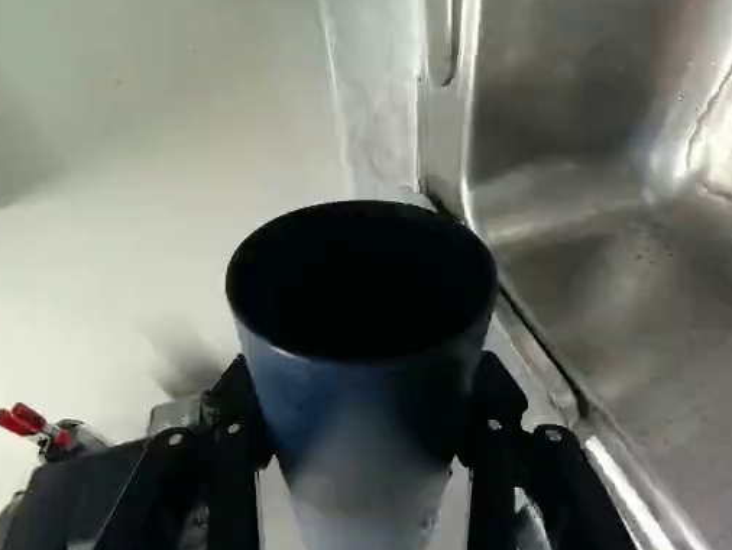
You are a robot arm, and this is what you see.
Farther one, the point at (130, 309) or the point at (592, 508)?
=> the point at (130, 309)
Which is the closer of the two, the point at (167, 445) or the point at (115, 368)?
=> the point at (167, 445)
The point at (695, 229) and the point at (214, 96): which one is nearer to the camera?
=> the point at (695, 229)
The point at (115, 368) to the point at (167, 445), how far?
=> 617 millimetres
